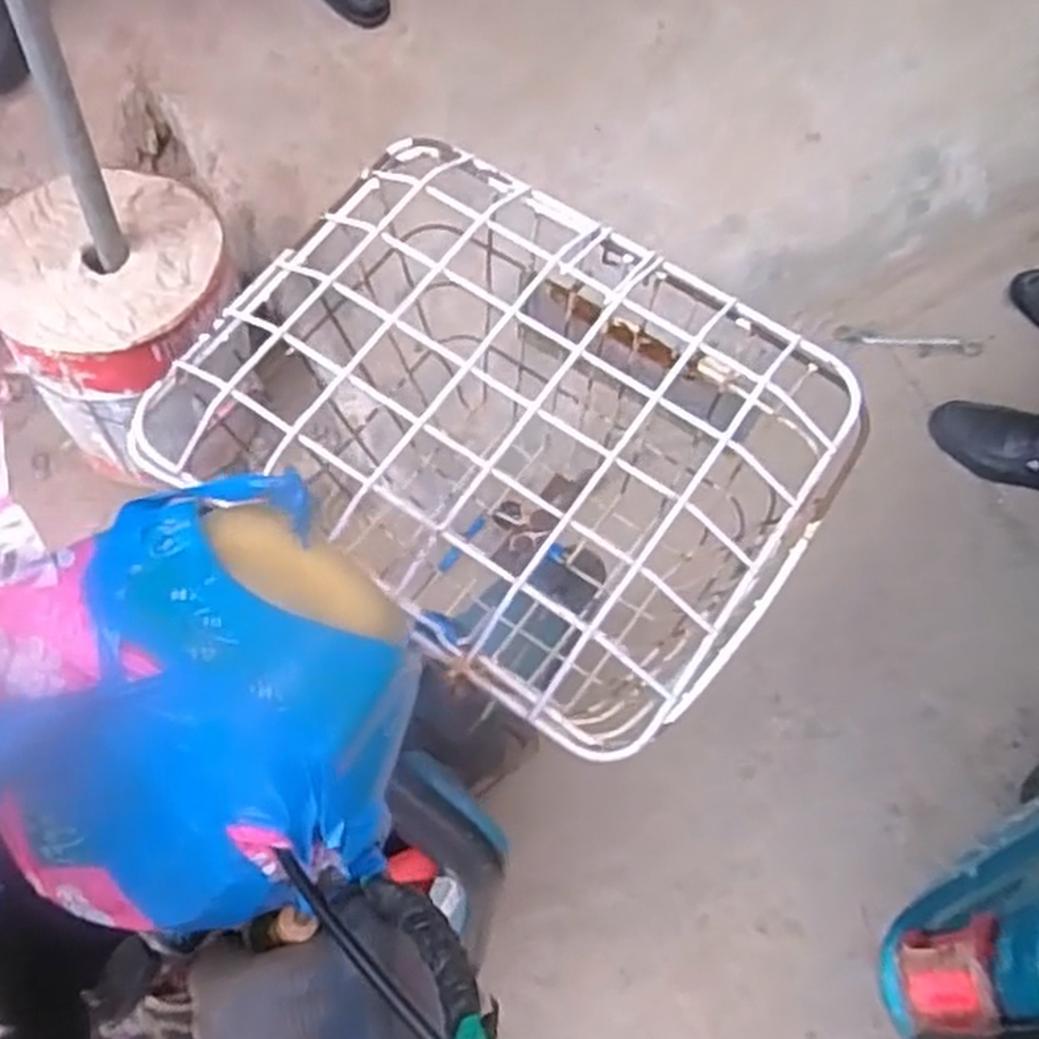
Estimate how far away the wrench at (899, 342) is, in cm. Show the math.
Edges: (833, 336), (982, 350)
Real span across the line of sight ≈ 23.7 cm
Span in pixels = sqrt((982 - 833)^2 + (350 - 336)^2) = 150 px
Focal length ≈ 960 px
Distance = focal length * real span / span in pixels = 960 * 23.7 / 150 = 151.7 cm
